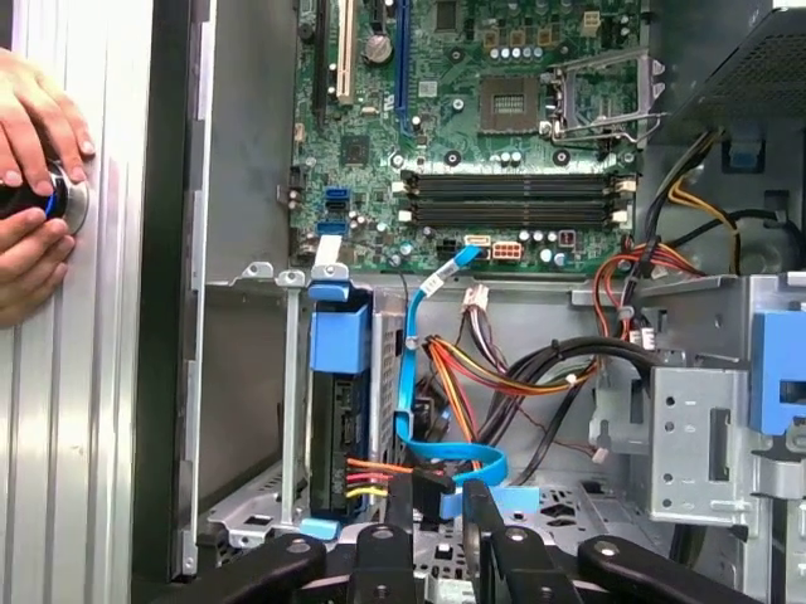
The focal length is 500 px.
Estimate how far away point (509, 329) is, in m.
0.360
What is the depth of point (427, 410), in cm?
34.0
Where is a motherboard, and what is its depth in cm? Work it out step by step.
Location: (485, 125)
Endpoints: (294, 137), (642, 137)
Span in pixels = 642 - 294 = 348 px
Real span: about 24.3 cm
Depth = focal length * real span / span in pixels = 500 * 24.3 / 348 = 34.9 cm
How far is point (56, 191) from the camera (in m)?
0.397
